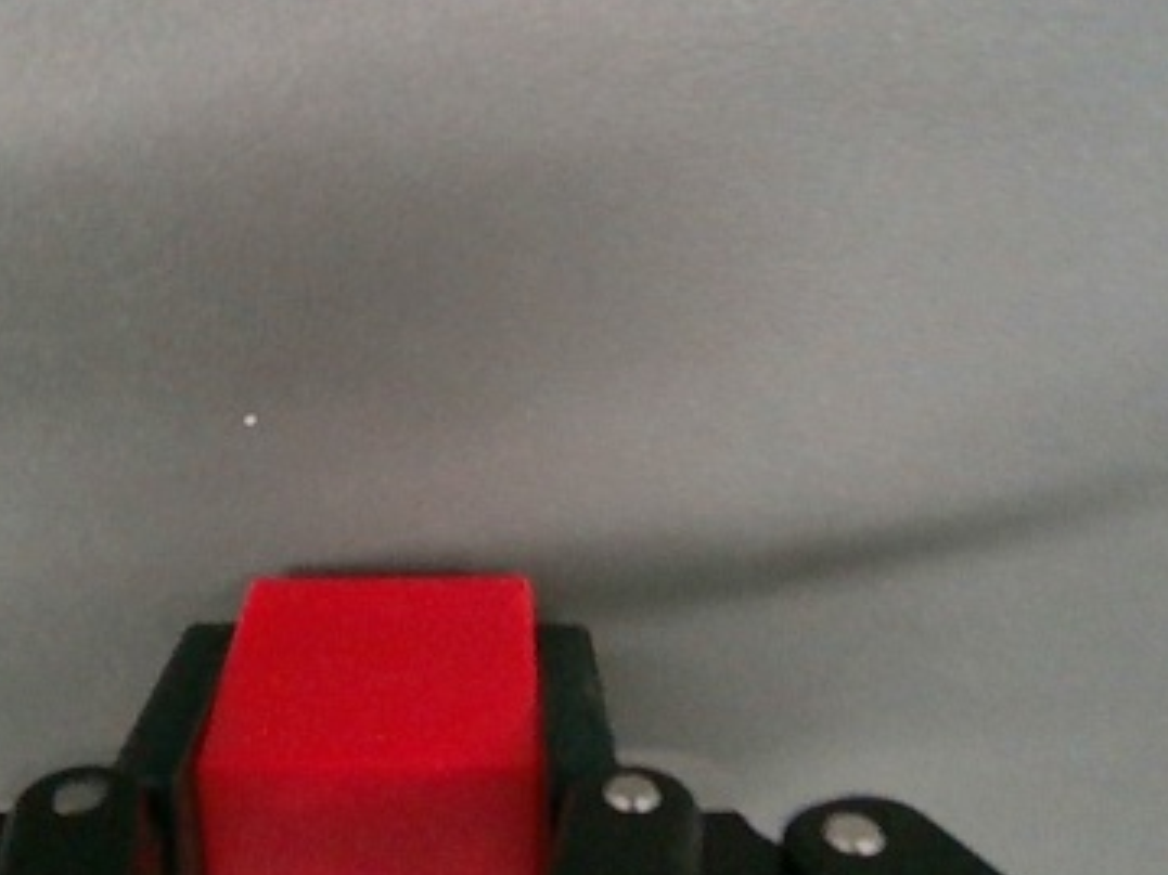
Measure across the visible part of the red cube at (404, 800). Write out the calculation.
True size ≈ 3.3 cm
Endpoints: (203, 800), (544, 800)
Apparent size = 544 - 203 = 341 px
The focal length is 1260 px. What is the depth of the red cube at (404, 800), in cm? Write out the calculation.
Depth = focal length · true size / apparent size = 1260 · 3.3 / 341 = 12.2 cm
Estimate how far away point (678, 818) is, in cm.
11.3
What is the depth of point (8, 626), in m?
0.161
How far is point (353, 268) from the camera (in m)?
0.148
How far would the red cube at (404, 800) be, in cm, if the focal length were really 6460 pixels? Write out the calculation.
Depth = focal length · true size / apparent size = 6460 · 3.3 / 341 = 62.5 cm
